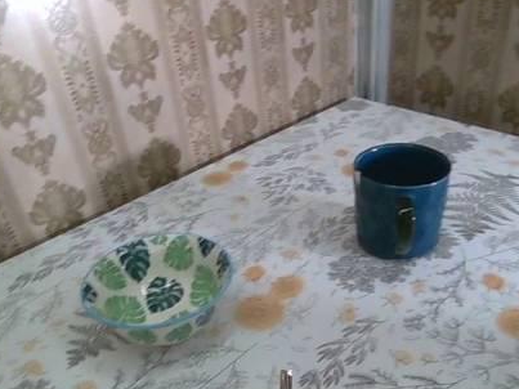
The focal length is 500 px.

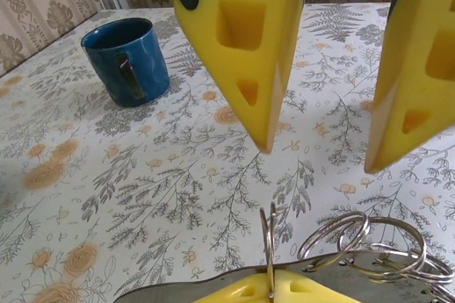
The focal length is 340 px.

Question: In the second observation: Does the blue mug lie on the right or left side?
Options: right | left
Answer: left

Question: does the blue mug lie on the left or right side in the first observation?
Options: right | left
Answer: right

